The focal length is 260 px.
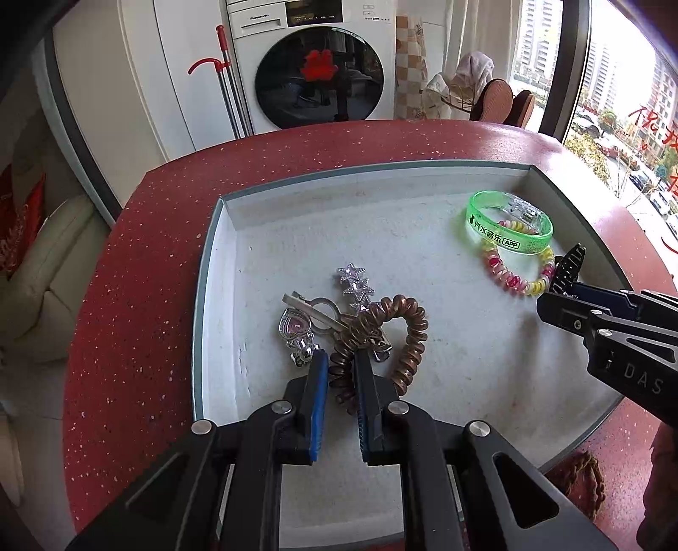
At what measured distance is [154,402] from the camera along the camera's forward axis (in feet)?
0.406

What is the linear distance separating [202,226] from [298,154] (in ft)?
0.443

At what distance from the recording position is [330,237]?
18.1 centimetres

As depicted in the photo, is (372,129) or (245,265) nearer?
(245,265)

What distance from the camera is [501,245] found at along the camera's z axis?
15.5 centimetres

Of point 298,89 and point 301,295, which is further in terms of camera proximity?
point 298,89

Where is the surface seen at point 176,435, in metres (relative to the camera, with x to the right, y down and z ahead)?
(-0.097, 0.085, 0.113)

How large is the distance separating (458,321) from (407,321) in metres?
0.038

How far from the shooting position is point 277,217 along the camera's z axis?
0.624ft

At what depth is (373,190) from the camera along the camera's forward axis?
0.626 ft

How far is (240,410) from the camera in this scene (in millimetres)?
121

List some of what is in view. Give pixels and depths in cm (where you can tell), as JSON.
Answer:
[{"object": "brown coil hair tie", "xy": [398, 335]}, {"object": "grey tray", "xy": [212, 262], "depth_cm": 14.2}]

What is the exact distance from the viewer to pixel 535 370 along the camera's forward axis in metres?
0.118

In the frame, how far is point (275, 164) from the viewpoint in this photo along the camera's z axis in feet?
0.837

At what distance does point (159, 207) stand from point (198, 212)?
0.240ft

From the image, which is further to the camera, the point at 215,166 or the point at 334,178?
the point at 215,166

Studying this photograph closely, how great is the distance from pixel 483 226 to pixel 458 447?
0.150m

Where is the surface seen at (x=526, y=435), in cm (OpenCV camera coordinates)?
(10.1, 8.0, 10.0)
